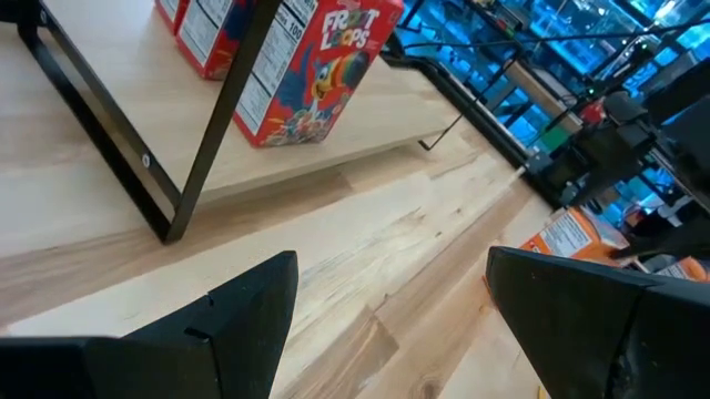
### How far is the orange box near 580,237 from my fingertips?
Approximately 28.4 cm

